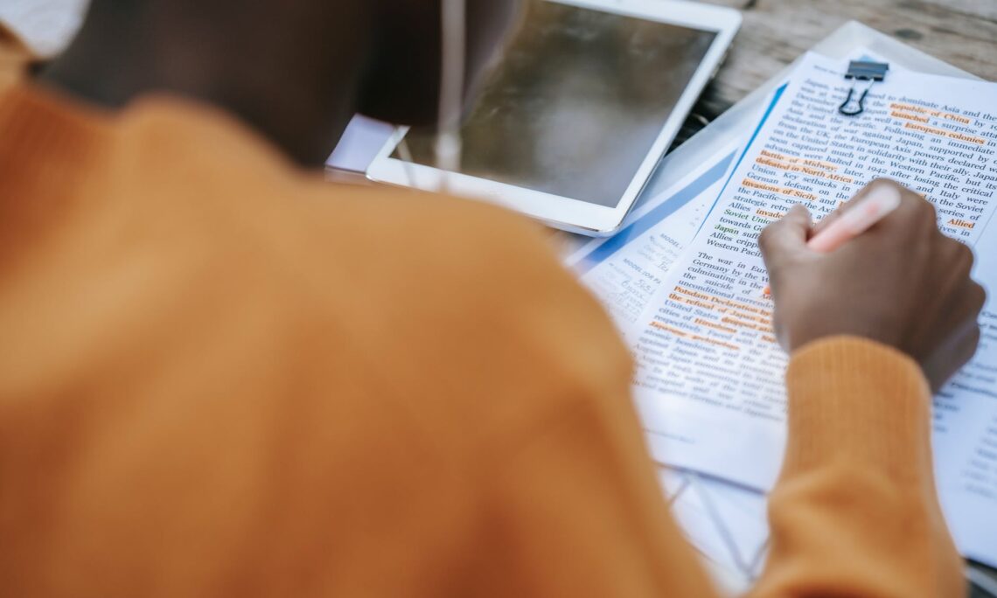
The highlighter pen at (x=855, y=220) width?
0.013 meters
